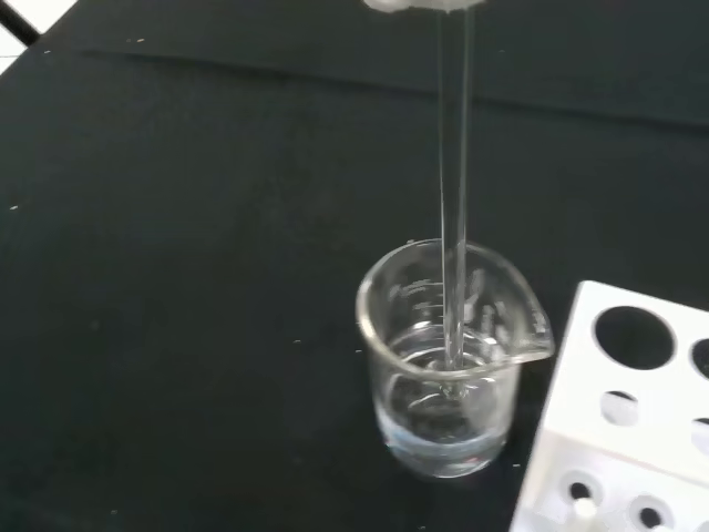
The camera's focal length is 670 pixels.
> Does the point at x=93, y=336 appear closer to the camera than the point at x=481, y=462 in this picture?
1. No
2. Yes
1
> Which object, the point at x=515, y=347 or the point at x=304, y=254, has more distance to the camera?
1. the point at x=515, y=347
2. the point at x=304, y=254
2
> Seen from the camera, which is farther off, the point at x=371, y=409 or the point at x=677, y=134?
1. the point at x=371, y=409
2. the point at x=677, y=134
2
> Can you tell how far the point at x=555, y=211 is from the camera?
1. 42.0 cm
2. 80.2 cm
1
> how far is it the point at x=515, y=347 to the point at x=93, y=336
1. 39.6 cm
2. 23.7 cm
2
